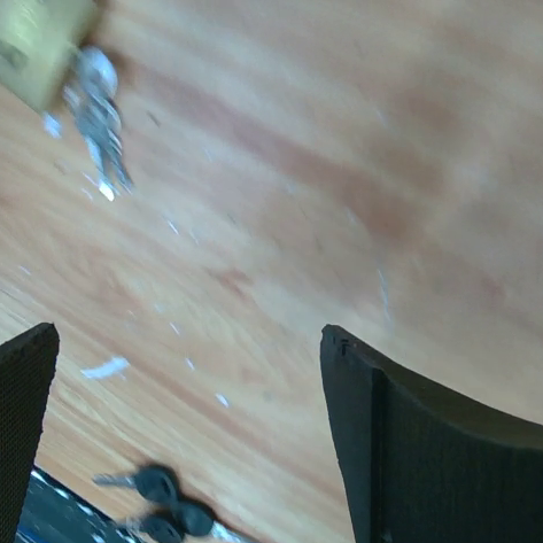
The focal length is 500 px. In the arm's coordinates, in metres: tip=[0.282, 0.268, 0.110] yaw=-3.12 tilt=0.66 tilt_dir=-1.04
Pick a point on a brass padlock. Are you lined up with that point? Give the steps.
Brass padlock: pixel (32, 31)
Spot straight below the gripper: (265, 259)
Offset right in the image: about -0.102 m
Offset up in the image: about 0.099 m
Image right, in the arm's axes = (cos(yaw), sin(yaw)) = (cos(-3.12), sin(-3.12)) = (-1.000, -0.022)
Image up, in the arm's axes = (-sin(yaw), cos(yaw)) = (0.022, -1.000)
Move = offset right * image right + offset up * image up = -0.102 * (-1.000, -0.022) + 0.099 * (0.022, -1.000) = (0.104, -0.097) m
New position = tip + move = (0.282, 0.268) + (0.104, -0.097) = (0.386, 0.171) m
Length of the move = sqrt(0.104^2 + (-0.097)^2) = 0.142 m
Lined up (within 0.02 m)? 0.142 >= 0.02, so no
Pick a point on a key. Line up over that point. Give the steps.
Key: pixel (154, 481)
Spot straight below the gripper: (265, 259)
Offset right in the image: about -0.064 m
Offset up in the image: about -0.148 m
Image right, in the arm's axes = (cos(yaw), sin(yaw)) = (cos(-3.12), sin(-3.12)) = (-1.000, -0.022)
Image up, in the arm's axes = (-sin(yaw), cos(yaw)) = (0.022, -1.000)
Move = offset right * image right + offset up * image up = -0.064 * (-1.000, -0.022) + (-0.148) * (0.022, -1.000) = (0.061, 0.149) m
New position = tip + move = (0.282, 0.268) + (0.061, 0.149) = (0.343, 0.417) m
Length of the move = sqrt(0.061^2 + 0.149^2) = 0.161 m
Lined up before moving (within 0.02 m)? 0.161 >= 0.02, so no
